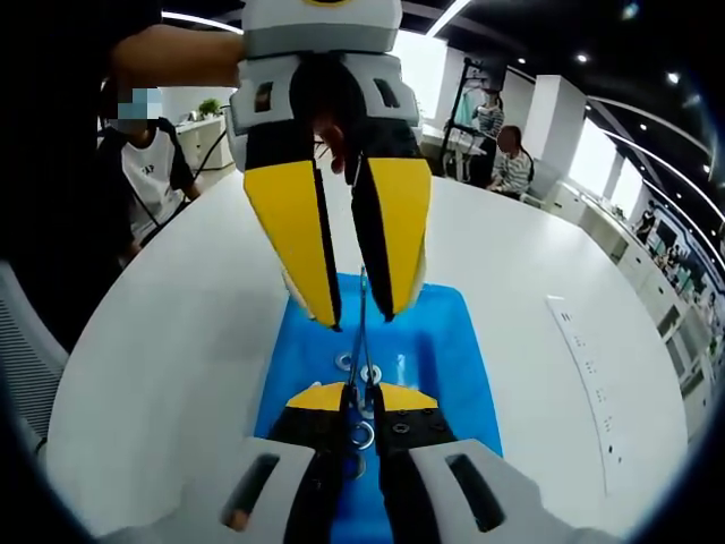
Question: Depth of the surface at x=530, y=393 from the viewer?
Options: 16.2 centimetres | 32.9 centimetres
Answer: 16.2 centimetres

Question: is the surface at x=564, y=271 further away than 80 centimetres from cam
Options: Yes | No
Answer: No

Question: From the viewpoint of this shot, is the surface at x=259, y=271 under 30 centimetres away?
Options: No | Yes
Answer: Yes

Question: Work out how far the surface at x=262, y=383 is from the camera's viewpoint.
Options: 25.5 centimetres | 14.9 centimetres
Answer: 14.9 centimetres

Question: Please tell me the depth of the surface at x=539, y=367 as seen from the camera.
Options: 18.3 centimetres | 12.0 centimetres
Answer: 18.3 centimetres

Question: How far back from the lens is the surface at x=339, y=396?
Options: 1.3 centimetres | 2.6 centimetres | 9.5 centimetres | 4.9 centimetres
Answer: 9.5 centimetres

